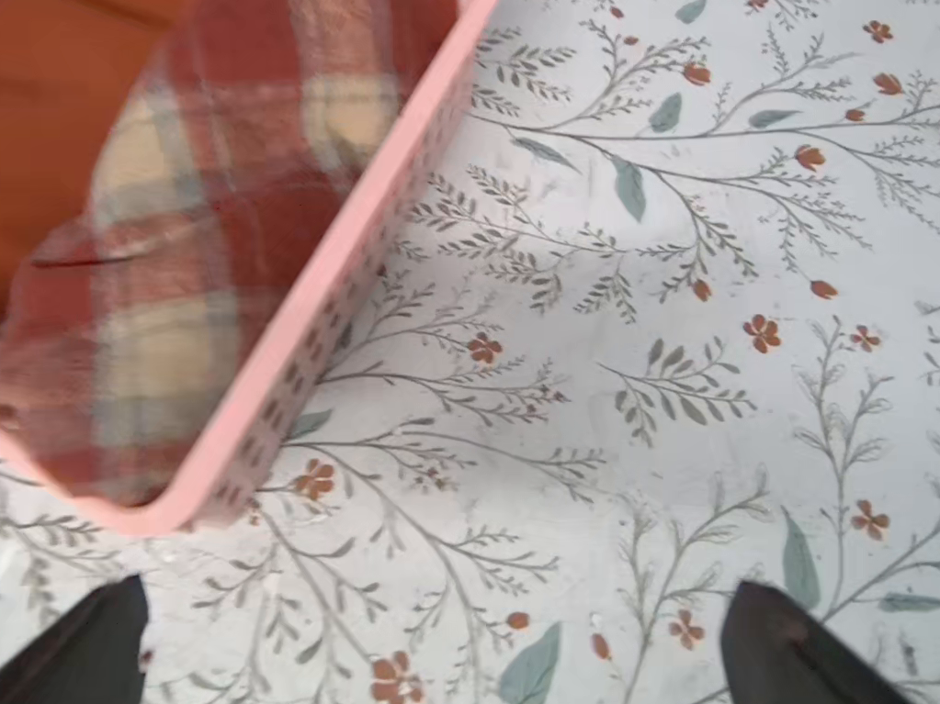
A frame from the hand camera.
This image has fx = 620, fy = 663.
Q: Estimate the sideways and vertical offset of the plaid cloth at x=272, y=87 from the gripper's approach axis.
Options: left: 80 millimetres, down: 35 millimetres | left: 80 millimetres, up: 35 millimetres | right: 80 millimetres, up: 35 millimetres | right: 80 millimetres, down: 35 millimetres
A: left: 80 millimetres, up: 35 millimetres
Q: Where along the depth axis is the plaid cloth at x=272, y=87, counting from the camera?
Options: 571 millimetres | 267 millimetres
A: 267 millimetres
